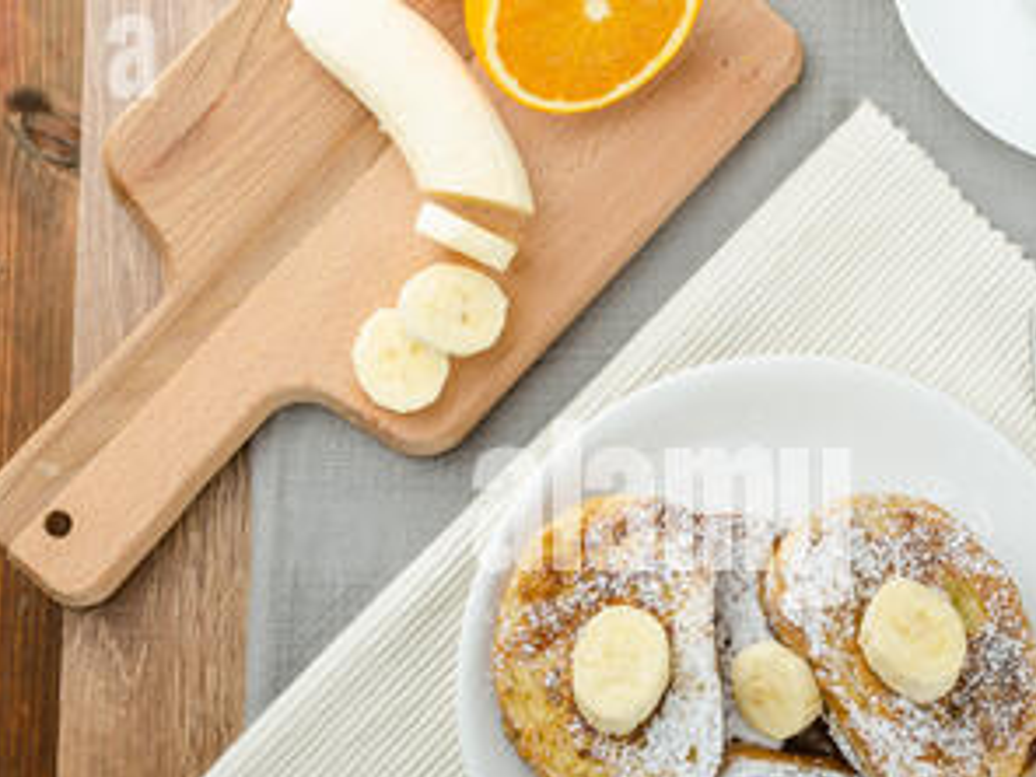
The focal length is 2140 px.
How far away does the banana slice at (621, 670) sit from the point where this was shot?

633 mm.

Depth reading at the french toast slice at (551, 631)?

647 mm.

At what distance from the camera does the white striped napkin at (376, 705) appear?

687 mm.

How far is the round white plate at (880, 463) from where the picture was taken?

682 mm.

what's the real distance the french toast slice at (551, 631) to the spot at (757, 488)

85 mm.

